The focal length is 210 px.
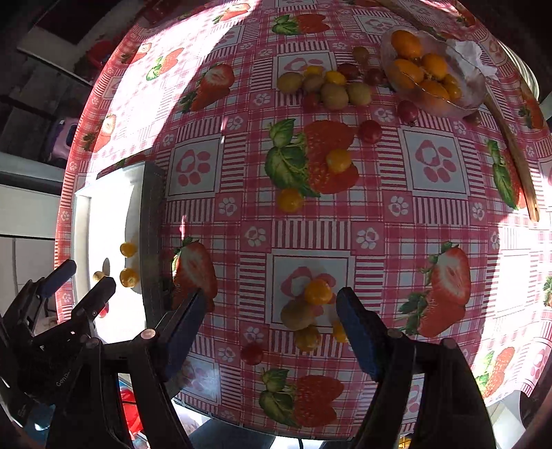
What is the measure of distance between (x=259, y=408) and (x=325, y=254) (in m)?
0.183

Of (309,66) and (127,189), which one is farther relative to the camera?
(127,189)

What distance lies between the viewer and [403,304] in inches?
5.96

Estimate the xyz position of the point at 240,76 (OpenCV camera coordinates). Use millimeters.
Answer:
(-38, -199, 209)

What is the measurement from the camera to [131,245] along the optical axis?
0.715 ft

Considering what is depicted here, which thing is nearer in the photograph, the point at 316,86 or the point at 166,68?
the point at 316,86

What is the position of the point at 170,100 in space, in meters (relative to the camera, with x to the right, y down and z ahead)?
(-0.145, -0.196, 0.238)

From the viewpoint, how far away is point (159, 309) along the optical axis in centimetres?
20.3

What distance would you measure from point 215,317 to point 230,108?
22.6 cm

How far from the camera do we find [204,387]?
0.645 ft

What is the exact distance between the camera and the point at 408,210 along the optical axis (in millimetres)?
155

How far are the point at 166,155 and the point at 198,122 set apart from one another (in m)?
0.057

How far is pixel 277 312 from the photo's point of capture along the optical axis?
0.181 m

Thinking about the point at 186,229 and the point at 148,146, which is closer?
the point at 186,229

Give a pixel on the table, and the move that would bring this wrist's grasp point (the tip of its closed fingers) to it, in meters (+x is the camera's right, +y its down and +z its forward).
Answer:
(431,214), offset (0.141, -0.055, 0.020)

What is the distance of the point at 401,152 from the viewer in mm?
158

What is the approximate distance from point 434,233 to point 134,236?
326 mm

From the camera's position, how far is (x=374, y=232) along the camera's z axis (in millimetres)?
163
